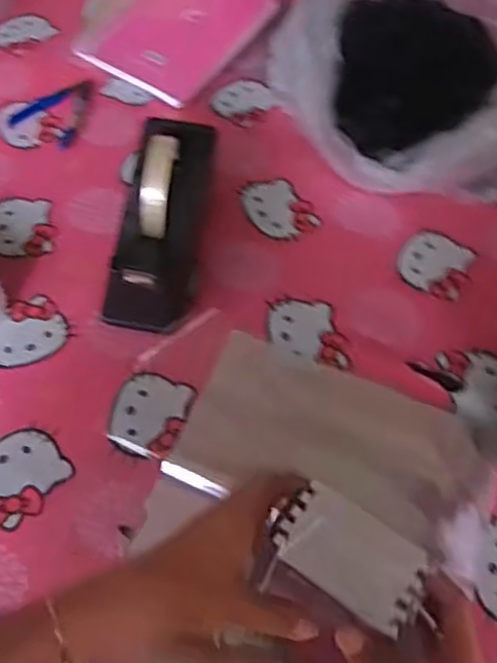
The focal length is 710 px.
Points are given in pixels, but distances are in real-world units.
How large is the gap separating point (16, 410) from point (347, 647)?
33.6 centimetres

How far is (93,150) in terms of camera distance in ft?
2.643

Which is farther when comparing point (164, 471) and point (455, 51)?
point (455, 51)

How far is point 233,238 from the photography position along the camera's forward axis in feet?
2.457

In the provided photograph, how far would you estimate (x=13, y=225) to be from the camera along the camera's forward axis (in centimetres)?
73.3

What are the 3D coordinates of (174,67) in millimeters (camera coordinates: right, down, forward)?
(-94, -334, 864)

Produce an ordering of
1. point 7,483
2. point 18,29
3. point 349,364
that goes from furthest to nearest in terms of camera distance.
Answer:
point 18,29 → point 349,364 → point 7,483

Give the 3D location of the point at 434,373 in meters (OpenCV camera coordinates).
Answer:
(0.171, 0.037, 0.689)

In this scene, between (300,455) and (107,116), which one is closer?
(300,455)

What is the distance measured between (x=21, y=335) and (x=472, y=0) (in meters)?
0.664

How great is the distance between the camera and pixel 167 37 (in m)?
0.878

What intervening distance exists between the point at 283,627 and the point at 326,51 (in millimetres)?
610

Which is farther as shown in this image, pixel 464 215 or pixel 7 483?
pixel 464 215

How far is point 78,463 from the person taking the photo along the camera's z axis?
2.007 feet

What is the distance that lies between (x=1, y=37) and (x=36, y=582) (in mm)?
699

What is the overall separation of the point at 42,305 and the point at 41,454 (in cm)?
15.5

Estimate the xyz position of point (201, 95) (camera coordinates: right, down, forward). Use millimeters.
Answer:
(-58, -295, 861)

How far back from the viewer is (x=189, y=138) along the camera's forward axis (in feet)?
2.217

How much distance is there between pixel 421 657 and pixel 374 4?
680mm

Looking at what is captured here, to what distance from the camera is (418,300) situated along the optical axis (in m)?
0.731

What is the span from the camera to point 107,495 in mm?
600

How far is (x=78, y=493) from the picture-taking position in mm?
599

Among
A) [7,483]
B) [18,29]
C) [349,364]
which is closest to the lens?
[7,483]
